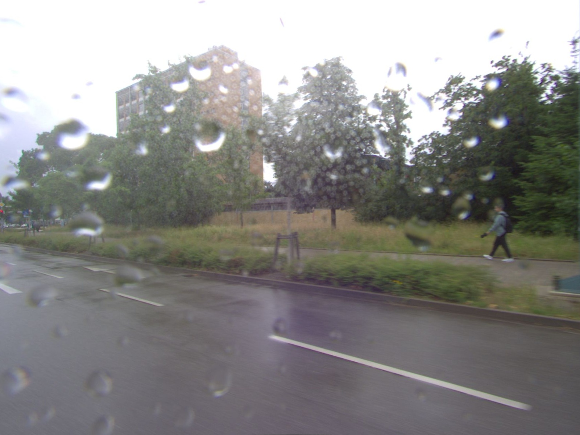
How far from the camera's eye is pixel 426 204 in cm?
2890

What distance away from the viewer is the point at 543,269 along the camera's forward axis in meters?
9.30

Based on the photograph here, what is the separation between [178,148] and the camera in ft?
105

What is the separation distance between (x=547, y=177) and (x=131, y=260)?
17.1 metres

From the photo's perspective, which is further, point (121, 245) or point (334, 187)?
point (334, 187)

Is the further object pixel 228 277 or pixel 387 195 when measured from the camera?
pixel 387 195

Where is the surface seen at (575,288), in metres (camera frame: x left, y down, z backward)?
(-4.63, 1.11, -5.74)

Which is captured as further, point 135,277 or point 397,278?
point 135,277

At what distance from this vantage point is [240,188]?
26955 millimetres

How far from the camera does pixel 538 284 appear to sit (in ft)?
22.8

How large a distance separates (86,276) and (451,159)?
70.9ft

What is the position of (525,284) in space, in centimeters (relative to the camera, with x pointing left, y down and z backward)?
(-470, 129, -705)

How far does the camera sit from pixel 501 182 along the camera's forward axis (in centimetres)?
1959

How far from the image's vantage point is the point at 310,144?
33.0 ft

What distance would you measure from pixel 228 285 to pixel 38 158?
75.3m

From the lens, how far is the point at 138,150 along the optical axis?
30506 millimetres

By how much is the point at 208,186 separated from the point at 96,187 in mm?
15102

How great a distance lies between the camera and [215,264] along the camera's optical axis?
11243mm

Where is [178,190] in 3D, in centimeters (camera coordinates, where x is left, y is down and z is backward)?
(951, -224, -3042)

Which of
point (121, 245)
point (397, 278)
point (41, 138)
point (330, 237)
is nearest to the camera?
point (397, 278)

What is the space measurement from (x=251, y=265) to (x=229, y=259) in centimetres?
96

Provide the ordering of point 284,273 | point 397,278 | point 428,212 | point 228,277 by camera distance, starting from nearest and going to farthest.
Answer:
point 397,278
point 284,273
point 228,277
point 428,212

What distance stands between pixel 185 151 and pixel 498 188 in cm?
2449
